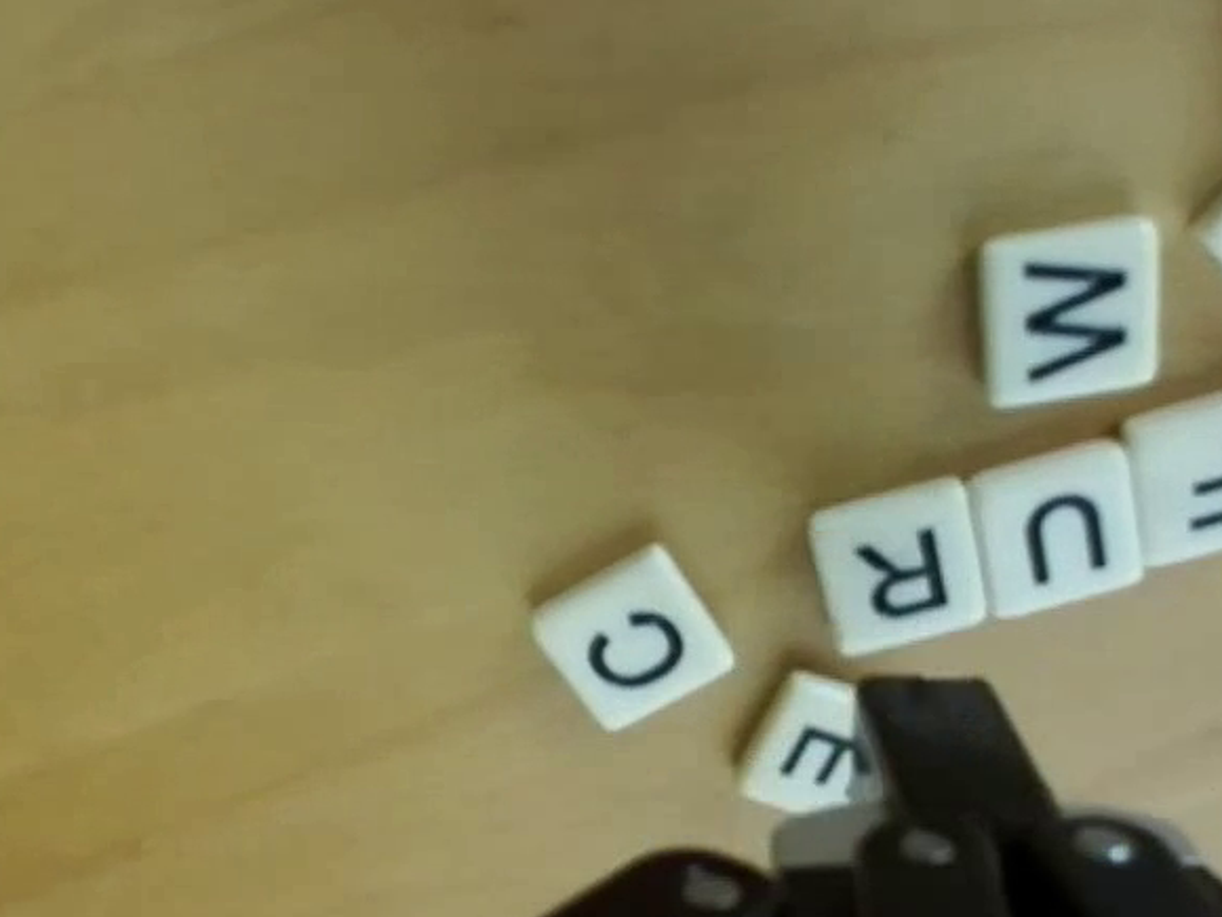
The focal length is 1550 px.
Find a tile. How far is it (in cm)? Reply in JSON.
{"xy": [633, 641], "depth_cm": 18.5}
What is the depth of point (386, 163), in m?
0.16
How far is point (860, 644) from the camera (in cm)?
18.8
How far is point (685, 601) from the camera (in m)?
0.18
